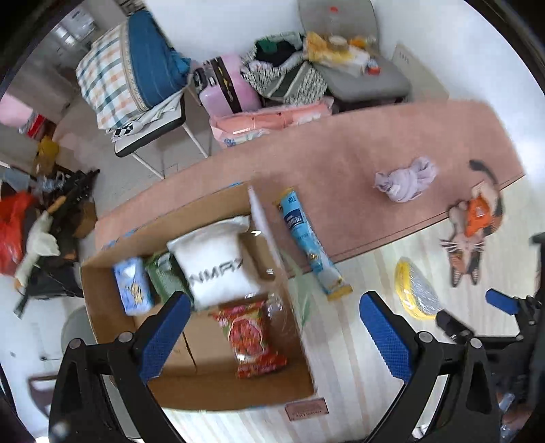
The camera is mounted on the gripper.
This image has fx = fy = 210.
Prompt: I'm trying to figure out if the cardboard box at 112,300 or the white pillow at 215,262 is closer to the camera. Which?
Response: The white pillow

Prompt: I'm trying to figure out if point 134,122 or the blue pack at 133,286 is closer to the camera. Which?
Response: The blue pack at 133,286

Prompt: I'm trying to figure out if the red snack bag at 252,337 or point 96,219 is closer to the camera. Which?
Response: The red snack bag at 252,337

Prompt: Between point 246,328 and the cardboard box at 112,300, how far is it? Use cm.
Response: Roughly 26.9cm

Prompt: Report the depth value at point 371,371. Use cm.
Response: Roughly 25.6cm

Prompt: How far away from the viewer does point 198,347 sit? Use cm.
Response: Roughly 29.3cm

